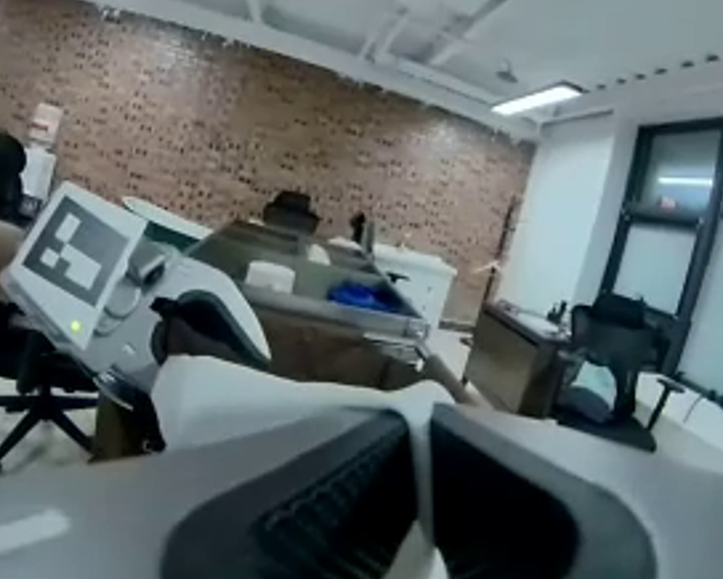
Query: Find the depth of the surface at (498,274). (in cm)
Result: 445.7
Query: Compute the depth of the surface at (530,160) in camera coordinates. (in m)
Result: 4.254
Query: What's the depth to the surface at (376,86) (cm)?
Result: 373.6
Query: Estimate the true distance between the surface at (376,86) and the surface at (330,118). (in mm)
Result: 579
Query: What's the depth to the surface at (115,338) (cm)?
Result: 26.6
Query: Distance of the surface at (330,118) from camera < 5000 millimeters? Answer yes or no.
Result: yes
